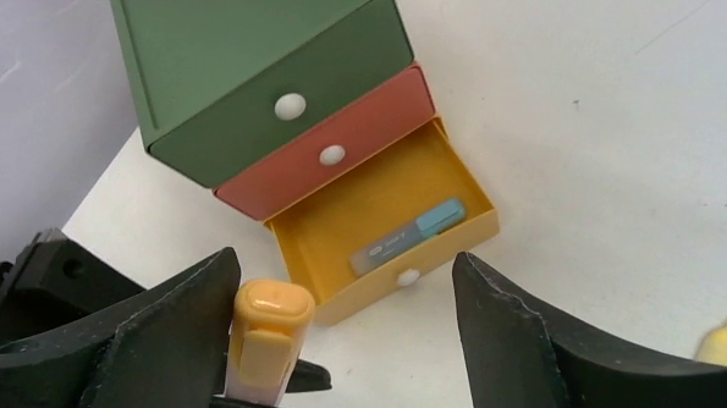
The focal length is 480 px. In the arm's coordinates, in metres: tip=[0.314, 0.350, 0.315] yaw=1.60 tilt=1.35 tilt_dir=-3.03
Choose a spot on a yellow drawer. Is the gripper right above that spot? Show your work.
Yellow drawer: pixel (418, 172)
Going straight down, the gripper lands at: (479, 374)
Offset right in the picture: about -0.039 m
Offset up in the picture: about 0.191 m
Picture right, in the arm's axes = (cos(yaw), sin(yaw)) = (cos(1.60), sin(1.60)) = (-0.029, 1.000)
Picture up, in the arm's axes = (-sin(yaw), cos(yaw)) = (-1.000, -0.029)
Move = offset right * picture right + offset up * picture up = -0.039 * (-0.029, 1.000) + 0.191 * (-1.000, -0.029) = (-0.190, -0.045) m
Goal = tip + move = (0.314, 0.350) + (-0.190, -0.045) = (0.124, 0.305) m
Length of the move = sqrt((-0.190)^2 + (-0.045)^2) = 0.195 m
Lined up (within 0.02 m)? 0.195 >= 0.02, so no
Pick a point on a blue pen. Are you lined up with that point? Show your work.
Blue pen: pixel (445, 215)
Going straight down, the gripper lands at: (479, 374)
Offset right in the picture: about -0.014 m
Offset up in the picture: about 0.135 m
Picture right, in the arm's axes = (cos(yaw), sin(yaw)) = (cos(1.60), sin(1.60)) = (-0.029, 1.000)
Picture up, in the arm's axes = (-sin(yaw), cos(yaw)) = (-1.000, -0.029)
Move = offset right * picture right + offset up * picture up = -0.014 * (-0.029, 1.000) + 0.135 * (-1.000, -0.029) = (-0.135, -0.018) m
Goal = tip + move = (0.314, 0.350) + (-0.135, -0.018) = (0.179, 0.332) m
Length of the move = sqrt((-0.135)^2 + (-0.018)^2) = 0.136 m
Lined up (within 0.02 m)? 0.136 >= 0.02, so no
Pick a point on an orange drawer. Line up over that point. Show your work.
Orange drawer: pixel (398, 105)
Going straight down, the gripper lands at: (479, 374)
Offset right in the picture: about -0.026 m
Offset up in the picture: about 0.189 m
Picture right, in the arm's axes = (cos(yaw), sin(yaw)) = (cos(1.60), sin(1.60)) = (-0.029, 1.000)
Picture up, in the arm's axes = (-sin(yaw), cos(yaw)) = (-1.000, -0.029)
Move = offset right * picture right + offset up * picture up = -0.026 * (-0.029, 1.000) + 0.189 * (-1.000, -0.029) = (-0.188, -0.031) m
Goal = tip + move = (0.314, 0.350) + (-0.188, -0.031) = (0.126, 0.319) m
Length of the move = sqrt((-0.188)^2 + (-0.031)^2) = 0.191 m
Lined up before the move (within 0.02 m)? 0.191 >= 0.02, so no
